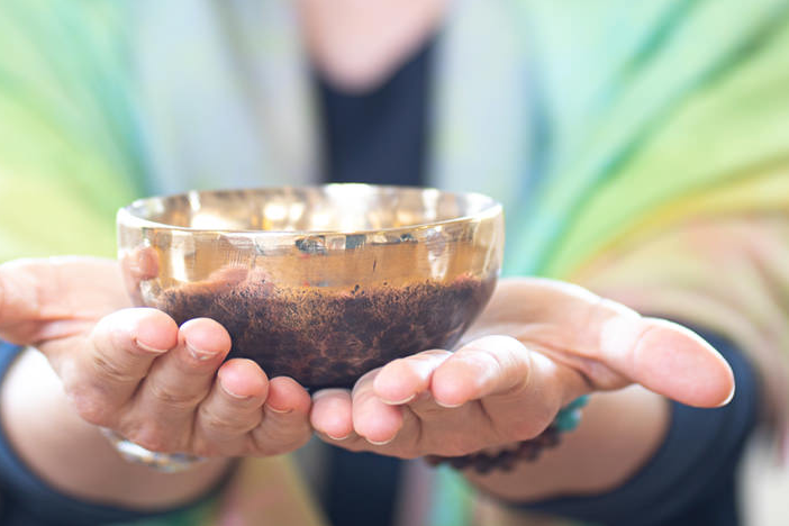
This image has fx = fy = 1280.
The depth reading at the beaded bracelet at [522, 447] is 49.0 centimeters.
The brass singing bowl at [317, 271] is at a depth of 40.4 centimeters.
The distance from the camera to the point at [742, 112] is 65.4 centimeters.
